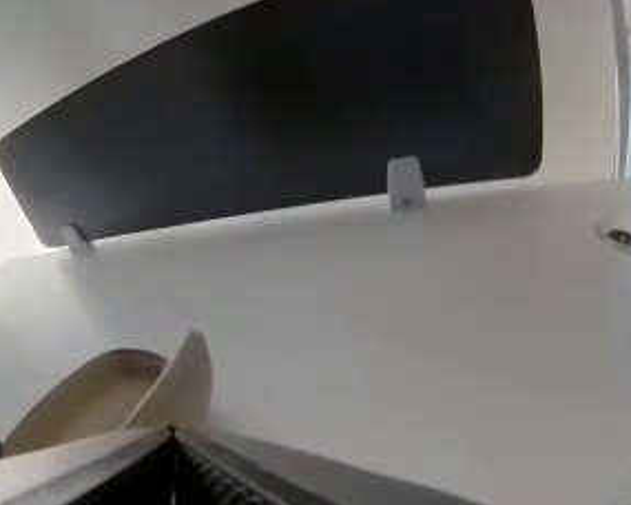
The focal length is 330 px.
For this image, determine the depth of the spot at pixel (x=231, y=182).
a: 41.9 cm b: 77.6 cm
a
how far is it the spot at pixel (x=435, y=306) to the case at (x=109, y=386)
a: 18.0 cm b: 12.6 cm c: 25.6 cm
c
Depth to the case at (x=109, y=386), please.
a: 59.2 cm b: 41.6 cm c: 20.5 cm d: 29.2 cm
c
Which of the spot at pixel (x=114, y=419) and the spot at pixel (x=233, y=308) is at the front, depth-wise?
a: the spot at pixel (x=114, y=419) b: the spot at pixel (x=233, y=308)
a
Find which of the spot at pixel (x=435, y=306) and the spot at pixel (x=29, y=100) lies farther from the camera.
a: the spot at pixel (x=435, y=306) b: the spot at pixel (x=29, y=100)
b
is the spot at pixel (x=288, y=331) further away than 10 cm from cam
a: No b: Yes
b
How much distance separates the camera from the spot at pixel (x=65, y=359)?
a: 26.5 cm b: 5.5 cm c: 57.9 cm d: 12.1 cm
a
